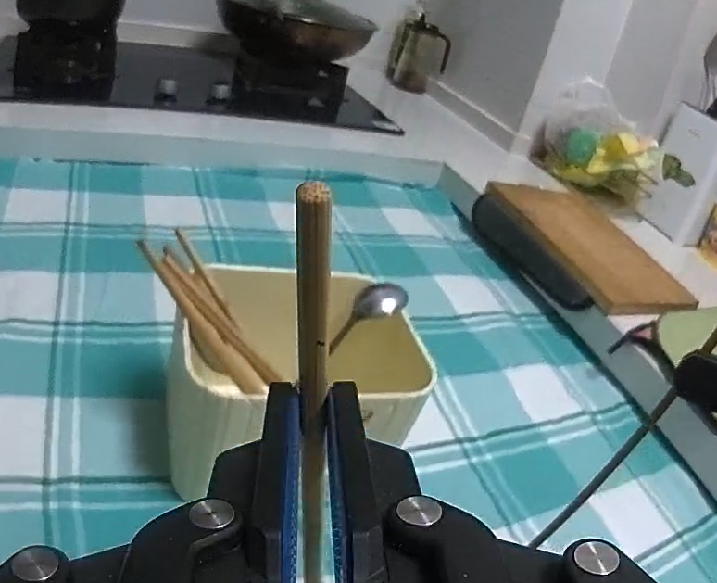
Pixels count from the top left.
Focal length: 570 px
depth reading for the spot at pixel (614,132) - 38 inches
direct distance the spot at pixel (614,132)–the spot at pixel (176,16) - 38 inches
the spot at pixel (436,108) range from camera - 50 inches
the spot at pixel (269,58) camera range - 39 inches
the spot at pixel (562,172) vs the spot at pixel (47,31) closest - the spot at pixel (47,31)
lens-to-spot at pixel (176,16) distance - 45 inches
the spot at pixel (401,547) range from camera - 3 inches
